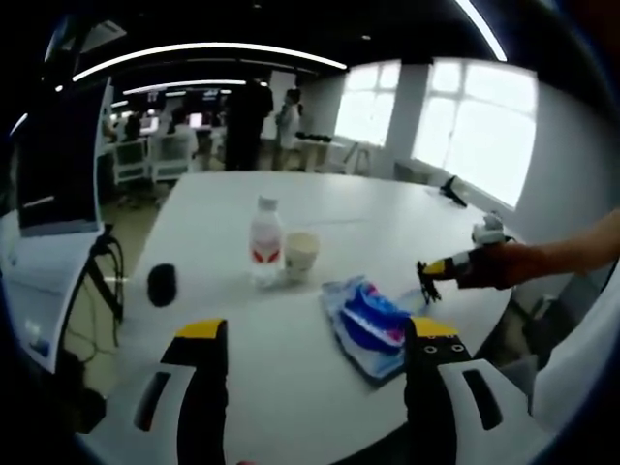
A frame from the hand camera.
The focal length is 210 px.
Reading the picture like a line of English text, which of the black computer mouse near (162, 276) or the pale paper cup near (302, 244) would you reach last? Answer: the pale paper cup
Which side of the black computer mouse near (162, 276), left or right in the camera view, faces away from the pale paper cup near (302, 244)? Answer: left
